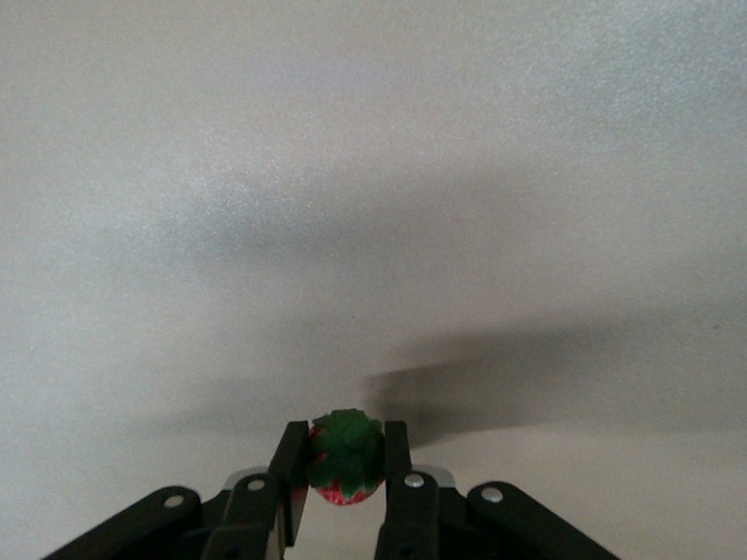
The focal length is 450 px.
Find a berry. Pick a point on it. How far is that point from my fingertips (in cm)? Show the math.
Where the fingertips would meet: pixel (346, 446), depth ≈ 16.4 cm
Berry: pixel (343, 456), depth ≈ 14.3 cm
Ahead = object depth − fingertip depth = 14.3 − 16.4 = -2.1 cm
Right of the fingertips ≈ 0.0 cm
Down from the fingertips ≈ -0.4 cm
Distance = √(ahead² + right² + down²) = √((-2.1)² + 0.0² + (-0.4)²) = 2.1 cm
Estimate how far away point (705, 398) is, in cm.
15.0
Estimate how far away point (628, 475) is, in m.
0.17
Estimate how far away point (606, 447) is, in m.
0.16
